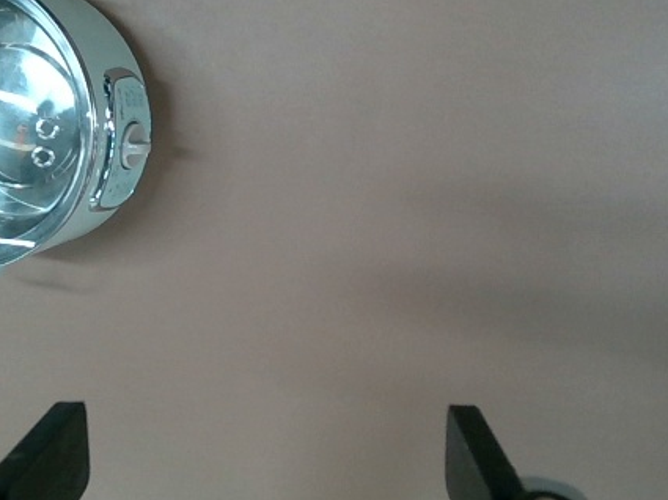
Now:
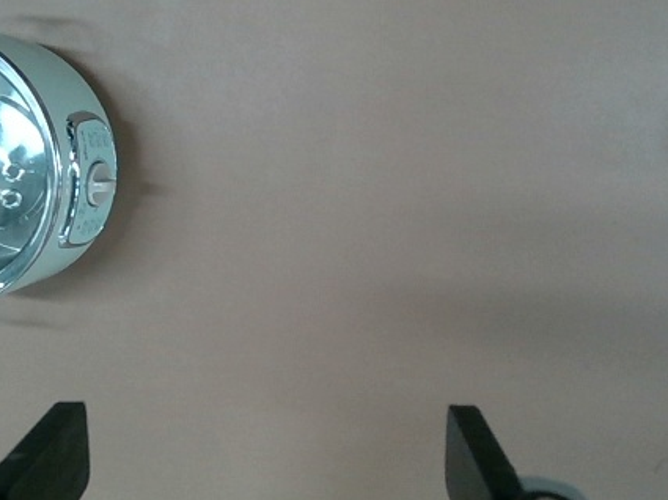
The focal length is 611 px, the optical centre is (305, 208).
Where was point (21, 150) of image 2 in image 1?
[48, 104]
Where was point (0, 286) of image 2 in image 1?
[26, 248]
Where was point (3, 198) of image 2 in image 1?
[36, 156]
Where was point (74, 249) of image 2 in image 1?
[104, 212]
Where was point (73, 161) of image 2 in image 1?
[109, 120]
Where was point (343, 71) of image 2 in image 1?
[394, 40]
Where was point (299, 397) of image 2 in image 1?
[324, 375]
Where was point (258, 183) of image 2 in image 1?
[296, 153]
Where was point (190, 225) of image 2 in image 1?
[222, 193]
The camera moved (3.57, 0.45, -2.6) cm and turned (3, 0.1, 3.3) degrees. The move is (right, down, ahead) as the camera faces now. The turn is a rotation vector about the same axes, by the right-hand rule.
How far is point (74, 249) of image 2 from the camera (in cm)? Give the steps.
Match in image 1: (104, 212)
Lens distortion: small
Without the rotation = (104, 212) rotated by (-3, -0.1, -3.3) degrees = (104, 256)
Parallax in x = 104 - 74 = 30 px
Pixels from centre = 104 - 305 = -201 px
Depth = (focal length × move right - pixels from centre × move ahead) / parallax = (611 × 3.57 - (-201) × (-2.6)) / 30 = (2181.27 - 522.6) / 30 = 1658.67 / 30 = 55.3 cm
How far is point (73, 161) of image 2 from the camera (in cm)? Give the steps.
Match in image 1: (109, 120)
Lens distortion: small
Without the rotation = (109, 120) rotated by (-3, -0.1, -3.3) degrees = (105, 164)
Parallax in x = 105 - 73 = 32 px
Pixels from centre = 105 - 305 = -200 px
Depth = (focal length × move right - pixels from centre × move ahead) / parallax = (611 × 3.57 - (-200) × (-2.6)) / 32 = (2181.27 - 520) / 32 = 1661.27 / 32 = 51.9 cm
